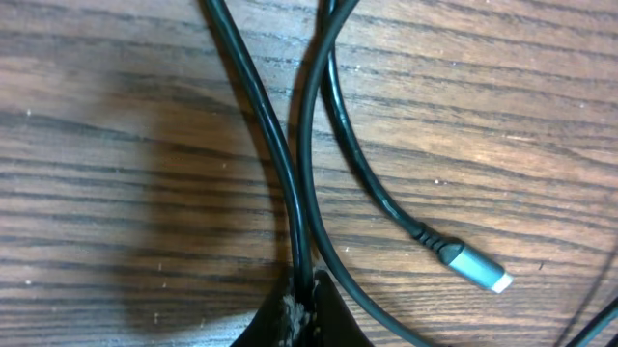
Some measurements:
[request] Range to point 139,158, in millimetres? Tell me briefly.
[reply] Measured from the camera, point 139,158 is 81 mm away.
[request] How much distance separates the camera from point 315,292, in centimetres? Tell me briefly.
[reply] In camera coordinates, point 315,292 has a depth of 7.6 cm.
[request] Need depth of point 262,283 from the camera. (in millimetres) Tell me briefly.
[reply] Point 262,283 is at a depth of 95 mm.
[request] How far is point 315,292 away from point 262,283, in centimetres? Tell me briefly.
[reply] From point 315,292 to point 262,283 it is 2.5 cm.
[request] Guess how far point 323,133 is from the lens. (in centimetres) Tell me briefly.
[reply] The distance between the lens and point 323,133 is 9.3 cm.
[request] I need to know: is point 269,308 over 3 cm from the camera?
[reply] yes
